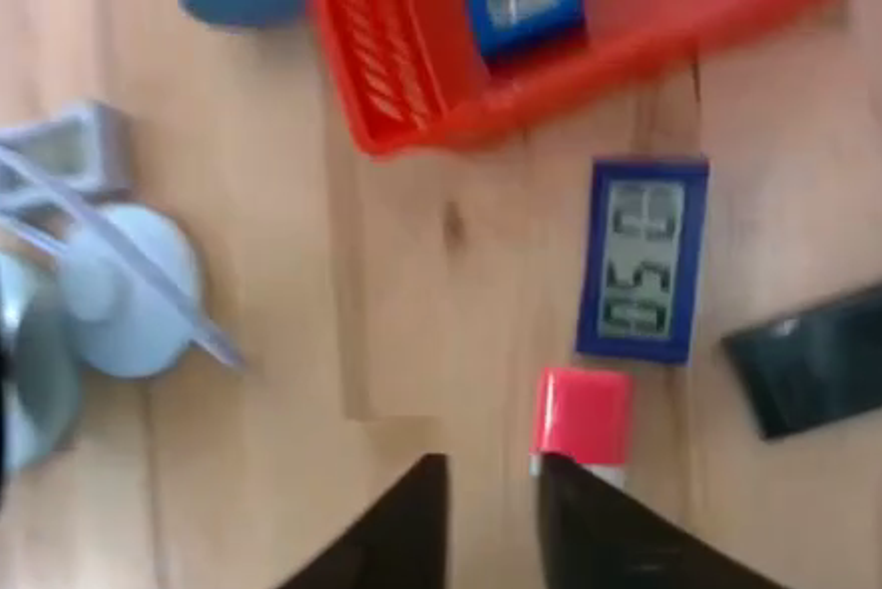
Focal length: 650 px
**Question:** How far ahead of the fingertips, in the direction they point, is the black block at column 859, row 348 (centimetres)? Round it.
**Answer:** 8 cm

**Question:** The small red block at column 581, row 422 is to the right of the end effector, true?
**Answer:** yes

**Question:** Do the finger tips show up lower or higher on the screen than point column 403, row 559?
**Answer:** higher

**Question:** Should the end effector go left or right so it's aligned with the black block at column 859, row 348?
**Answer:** right

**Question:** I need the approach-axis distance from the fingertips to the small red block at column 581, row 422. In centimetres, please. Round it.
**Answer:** 8 cm

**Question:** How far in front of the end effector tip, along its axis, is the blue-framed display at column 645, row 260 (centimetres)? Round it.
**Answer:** 10 cm

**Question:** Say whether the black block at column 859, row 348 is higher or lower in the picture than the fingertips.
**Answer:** higher

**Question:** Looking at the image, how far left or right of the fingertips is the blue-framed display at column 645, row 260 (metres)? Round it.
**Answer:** 0.05 m to the right

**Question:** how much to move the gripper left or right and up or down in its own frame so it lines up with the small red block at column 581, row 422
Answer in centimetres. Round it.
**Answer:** 3 cm to the right; 3 cm down

